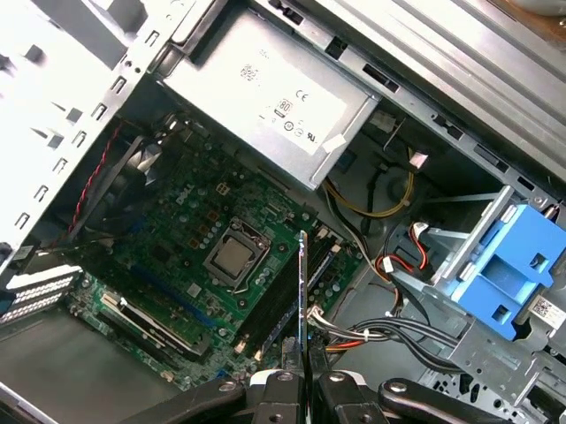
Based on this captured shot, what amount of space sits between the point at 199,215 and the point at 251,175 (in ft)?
0.238

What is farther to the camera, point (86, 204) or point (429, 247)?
point (429, 247)

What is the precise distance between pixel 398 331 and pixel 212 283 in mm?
196

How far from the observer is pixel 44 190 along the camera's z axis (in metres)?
0.228

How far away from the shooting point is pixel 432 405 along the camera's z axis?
4.03 inches

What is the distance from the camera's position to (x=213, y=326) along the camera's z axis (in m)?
0.386

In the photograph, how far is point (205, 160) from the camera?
1.263ft

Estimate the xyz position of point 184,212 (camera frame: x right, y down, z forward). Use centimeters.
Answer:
(-10.7, -0.5, 38.5)

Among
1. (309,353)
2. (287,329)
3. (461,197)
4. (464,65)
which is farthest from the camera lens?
(287,329)

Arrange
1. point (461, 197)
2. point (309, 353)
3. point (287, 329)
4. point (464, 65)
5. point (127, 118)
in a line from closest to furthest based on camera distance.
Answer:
point (309, 353) < point (464, 65) < point (127, 118) < point (461, 197) < point (287, 329)

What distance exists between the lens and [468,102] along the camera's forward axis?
226 millimetres

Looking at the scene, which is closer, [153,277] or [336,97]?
[336,97]

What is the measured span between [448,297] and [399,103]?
137 millimetres

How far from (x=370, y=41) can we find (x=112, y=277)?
29.8cm

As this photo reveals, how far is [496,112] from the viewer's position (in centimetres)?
22.6

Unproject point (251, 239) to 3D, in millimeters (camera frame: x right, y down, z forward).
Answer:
(-33, 25, 383)

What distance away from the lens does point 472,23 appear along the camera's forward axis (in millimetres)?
395

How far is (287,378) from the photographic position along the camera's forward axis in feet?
0.381

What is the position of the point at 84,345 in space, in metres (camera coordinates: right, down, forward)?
(-0.203, 0.133, 0.358)

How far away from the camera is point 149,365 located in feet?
1.266

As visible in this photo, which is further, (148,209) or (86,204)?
(148,209)

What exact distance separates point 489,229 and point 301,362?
0.585ft

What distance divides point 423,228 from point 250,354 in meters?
0.218
